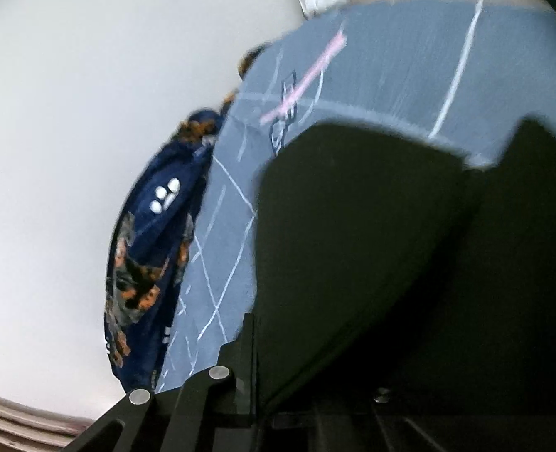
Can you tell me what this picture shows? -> A dark gripper is seen close up over a greyish-blue sheet with pale crossing lines, with a navy patterned fabric and a pale surface off to the left.
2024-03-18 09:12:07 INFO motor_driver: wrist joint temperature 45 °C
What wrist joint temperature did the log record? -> The log recorded a wrist joint temperature of 45 °C.
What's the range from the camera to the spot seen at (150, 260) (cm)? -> 39.1 cm, roughly.
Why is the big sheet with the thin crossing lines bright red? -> It's greyish blue, not red.
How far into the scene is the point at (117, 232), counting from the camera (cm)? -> Roughly 45.7 cm from the viewpoint.
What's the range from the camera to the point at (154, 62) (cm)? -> Looks like 37.5 cm.
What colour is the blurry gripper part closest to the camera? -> Black
